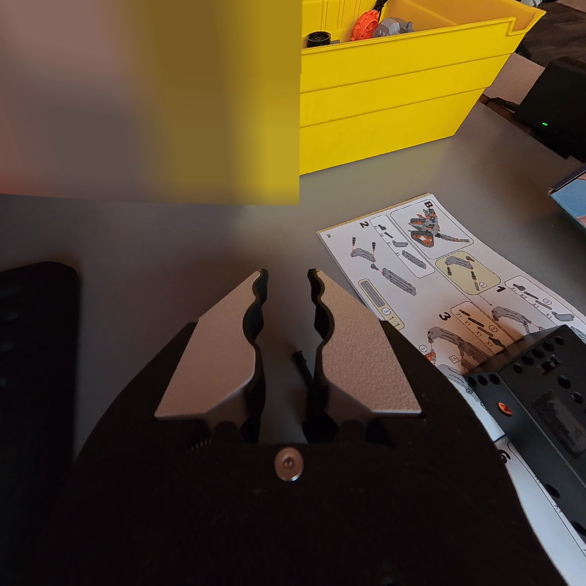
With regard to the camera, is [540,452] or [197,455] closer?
[197,455]

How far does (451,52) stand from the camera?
7.82 inches

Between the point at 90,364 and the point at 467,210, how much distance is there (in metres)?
0.330

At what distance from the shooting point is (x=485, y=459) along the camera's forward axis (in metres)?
0.054

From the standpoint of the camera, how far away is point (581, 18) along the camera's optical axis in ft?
9.032

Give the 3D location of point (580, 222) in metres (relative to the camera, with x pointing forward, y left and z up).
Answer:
(0.189, -0.221, 0.055)

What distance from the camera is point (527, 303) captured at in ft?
0.574

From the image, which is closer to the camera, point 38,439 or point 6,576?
point 6,576

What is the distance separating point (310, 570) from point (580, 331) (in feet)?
0.731

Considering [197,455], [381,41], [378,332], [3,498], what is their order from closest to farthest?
[197,455], [378,332], [3,498], [381,41]

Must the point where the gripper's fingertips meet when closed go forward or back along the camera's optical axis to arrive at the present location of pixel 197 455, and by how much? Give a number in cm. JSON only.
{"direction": "back", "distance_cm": 10.2}

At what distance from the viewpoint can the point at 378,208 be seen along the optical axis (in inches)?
9.19

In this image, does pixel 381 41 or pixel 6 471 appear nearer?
pixel 6 471

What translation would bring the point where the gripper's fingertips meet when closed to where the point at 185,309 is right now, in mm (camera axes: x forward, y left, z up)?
(26, 77, -26)

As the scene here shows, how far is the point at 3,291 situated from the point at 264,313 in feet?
0.563

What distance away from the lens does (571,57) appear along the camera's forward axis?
221.1cm

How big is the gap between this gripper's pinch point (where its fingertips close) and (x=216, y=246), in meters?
0.088

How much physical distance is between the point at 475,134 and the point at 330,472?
40.0 centimetres

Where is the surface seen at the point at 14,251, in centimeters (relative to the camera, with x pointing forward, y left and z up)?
(20.2, 22.9, 3.4)

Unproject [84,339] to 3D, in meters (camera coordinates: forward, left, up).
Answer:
(0.167, 0.142, -0.032)

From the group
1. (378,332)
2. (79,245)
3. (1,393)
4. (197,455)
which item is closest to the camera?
(197,455)

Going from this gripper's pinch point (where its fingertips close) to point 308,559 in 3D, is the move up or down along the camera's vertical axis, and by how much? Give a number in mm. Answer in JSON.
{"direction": "down", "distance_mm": 55}

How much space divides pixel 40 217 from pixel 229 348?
0.863 feet

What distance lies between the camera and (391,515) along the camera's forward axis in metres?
0.043

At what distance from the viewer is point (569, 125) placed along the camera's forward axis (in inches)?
10.96

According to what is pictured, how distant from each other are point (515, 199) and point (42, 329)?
1.319 feet

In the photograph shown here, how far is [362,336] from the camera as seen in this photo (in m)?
0.087
